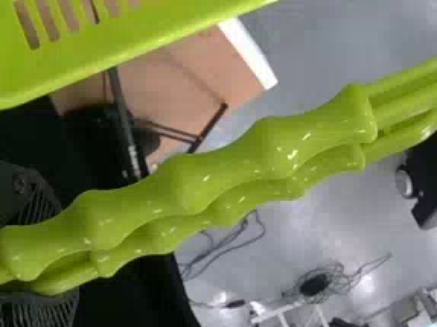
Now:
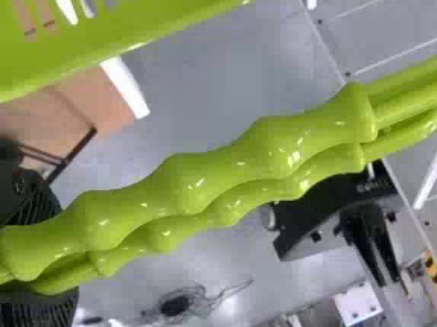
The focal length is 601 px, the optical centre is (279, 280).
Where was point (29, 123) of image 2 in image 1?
[163, 103]
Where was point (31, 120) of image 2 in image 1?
[164, 100]
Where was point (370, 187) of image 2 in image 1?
out of view
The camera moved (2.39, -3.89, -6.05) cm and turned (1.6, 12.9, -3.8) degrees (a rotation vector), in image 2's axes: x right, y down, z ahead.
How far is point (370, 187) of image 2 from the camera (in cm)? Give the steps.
Match in image 1: out of view, so can't triangulate
Depth by eye ≈ 259.6 cm
